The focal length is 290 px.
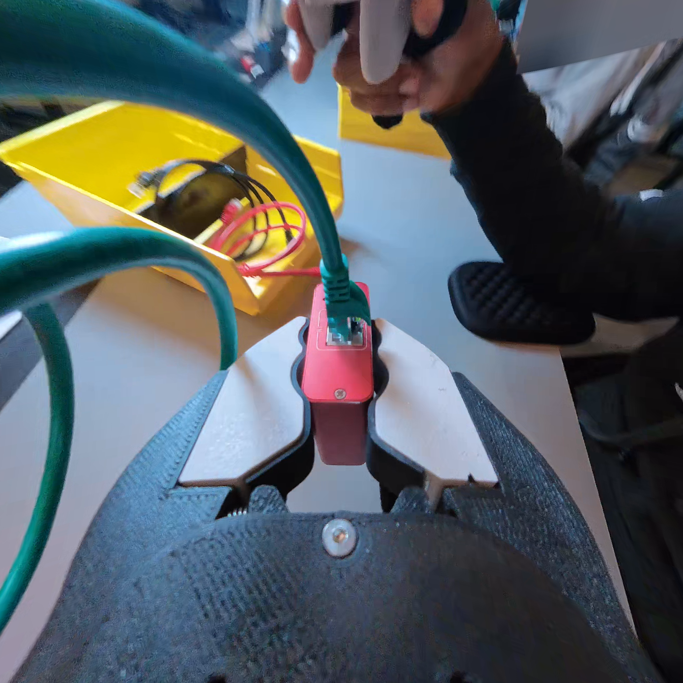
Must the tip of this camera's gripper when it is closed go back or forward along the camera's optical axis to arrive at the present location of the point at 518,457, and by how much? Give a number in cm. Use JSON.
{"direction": "back", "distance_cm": 7.7}

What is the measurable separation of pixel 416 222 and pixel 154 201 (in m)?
0.354

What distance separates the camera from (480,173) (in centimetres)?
27.9

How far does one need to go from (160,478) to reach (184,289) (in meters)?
0.334

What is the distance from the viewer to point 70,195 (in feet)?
0.930

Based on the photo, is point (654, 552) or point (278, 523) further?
point (654, 552)

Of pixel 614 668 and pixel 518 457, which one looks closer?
pixel 614 668

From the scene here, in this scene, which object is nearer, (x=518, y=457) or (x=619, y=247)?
(x=518, y=457)

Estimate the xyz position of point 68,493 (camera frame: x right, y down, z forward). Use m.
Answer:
(-0.221, 0.123, 0.232)

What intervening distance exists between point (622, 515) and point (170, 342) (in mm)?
460

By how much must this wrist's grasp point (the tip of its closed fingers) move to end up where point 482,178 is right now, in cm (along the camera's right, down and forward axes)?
(13.9, -15.2, 13.7)

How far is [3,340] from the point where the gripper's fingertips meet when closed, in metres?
0.372

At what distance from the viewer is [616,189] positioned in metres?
1.849

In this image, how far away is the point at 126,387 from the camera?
28.0 centimetres

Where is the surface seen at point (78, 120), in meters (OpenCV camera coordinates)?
(-0.300, -0.252, 0.327)

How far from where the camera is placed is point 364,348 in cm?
10.0

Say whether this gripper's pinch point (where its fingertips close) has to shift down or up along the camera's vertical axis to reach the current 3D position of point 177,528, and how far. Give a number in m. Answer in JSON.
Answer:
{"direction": "down", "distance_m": 0.044}

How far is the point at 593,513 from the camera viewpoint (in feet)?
0.863

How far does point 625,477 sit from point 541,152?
0.974 ft

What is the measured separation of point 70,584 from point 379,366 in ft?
0.274

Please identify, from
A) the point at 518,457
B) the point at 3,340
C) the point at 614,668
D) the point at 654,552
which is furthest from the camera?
the point at 3,340

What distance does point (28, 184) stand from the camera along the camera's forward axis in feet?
1.348

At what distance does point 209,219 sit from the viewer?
39.0 centimetres

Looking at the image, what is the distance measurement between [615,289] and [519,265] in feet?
0.322

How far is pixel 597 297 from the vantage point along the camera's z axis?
0.331 metres

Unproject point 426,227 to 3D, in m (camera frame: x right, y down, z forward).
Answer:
(0.134, -0.179, 0.452)

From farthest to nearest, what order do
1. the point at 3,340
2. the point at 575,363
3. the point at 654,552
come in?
1. the point at 575,363
2. the point at 3,340
3. the point at 654,552
